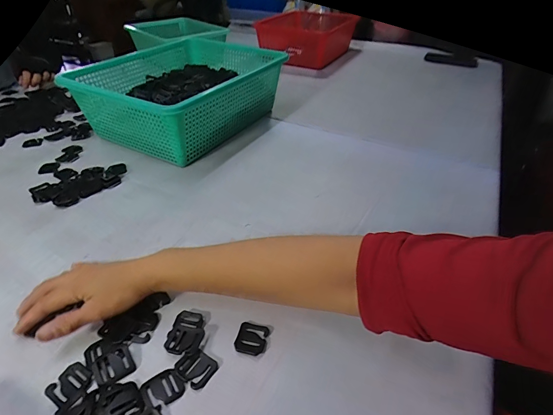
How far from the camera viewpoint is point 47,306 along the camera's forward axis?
0.34 metres

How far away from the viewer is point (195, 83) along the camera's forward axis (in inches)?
29.75

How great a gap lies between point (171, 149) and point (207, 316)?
12.95 inches

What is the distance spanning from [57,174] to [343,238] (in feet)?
1.74

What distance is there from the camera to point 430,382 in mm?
309

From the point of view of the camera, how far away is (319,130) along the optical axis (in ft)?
2.38

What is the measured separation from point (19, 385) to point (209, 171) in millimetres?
398

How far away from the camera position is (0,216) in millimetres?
498

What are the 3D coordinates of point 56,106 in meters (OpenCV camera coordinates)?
(-0.533, -0.245, 0.809)

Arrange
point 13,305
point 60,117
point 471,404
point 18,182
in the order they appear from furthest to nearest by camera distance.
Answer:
point 60,117 → point 18,182 → point 13,305 → point 471,404

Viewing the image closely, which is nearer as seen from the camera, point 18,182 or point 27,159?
point 18,182

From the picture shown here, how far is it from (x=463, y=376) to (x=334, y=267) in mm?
160

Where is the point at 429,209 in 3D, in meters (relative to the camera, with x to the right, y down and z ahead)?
(0.246, 0.004, 0.536)

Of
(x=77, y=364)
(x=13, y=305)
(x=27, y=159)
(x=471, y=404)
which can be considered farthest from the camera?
(x=27, y=159)

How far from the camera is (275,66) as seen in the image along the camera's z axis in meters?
0.70

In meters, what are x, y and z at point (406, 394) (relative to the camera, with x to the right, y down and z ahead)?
(0.118, 0.170, 0.304)

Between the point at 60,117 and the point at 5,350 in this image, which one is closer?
the point at 5,350

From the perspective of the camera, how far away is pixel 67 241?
45.7cm

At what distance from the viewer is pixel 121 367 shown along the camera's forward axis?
1.051 ft

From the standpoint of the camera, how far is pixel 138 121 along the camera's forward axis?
573 mm

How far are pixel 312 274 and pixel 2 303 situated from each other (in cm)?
35.8

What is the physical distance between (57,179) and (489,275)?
630 mm

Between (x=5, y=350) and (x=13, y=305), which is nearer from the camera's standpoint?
(x=5, y=350)
